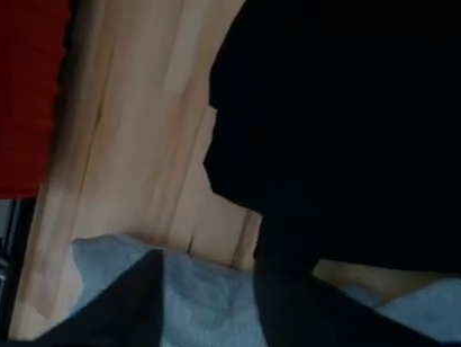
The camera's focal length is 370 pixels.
For the fingers to point straight at the black garment at <372, 99>, how much horizontal and vertical travel is needed? right 4.0 inches; up 1.7 inches
What's the approach distance from the fingertips to the black garment at <372, 99>? 4.9 inches
